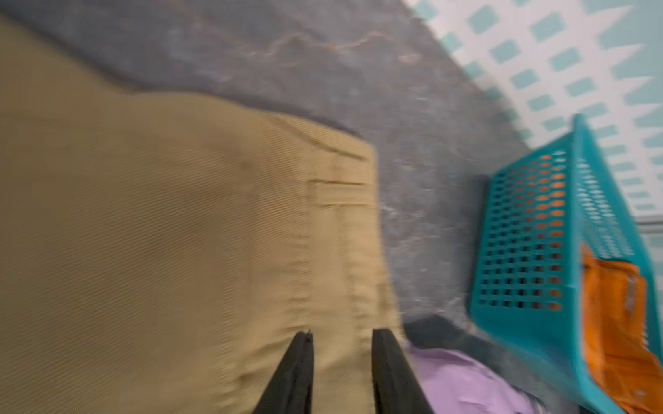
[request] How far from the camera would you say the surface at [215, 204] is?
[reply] Roughly 150 mm
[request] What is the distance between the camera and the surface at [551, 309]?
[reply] Roughly 220 mm
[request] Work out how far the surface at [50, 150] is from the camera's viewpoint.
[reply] Roughly 119 mm
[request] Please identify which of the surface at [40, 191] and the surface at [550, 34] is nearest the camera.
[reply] The surface at [40, 191]
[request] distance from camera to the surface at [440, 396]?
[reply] Roughly 201 mm
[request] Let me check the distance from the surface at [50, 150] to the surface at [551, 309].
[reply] Roughly 340 mm
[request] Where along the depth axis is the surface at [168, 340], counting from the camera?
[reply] Roughly 129 mm
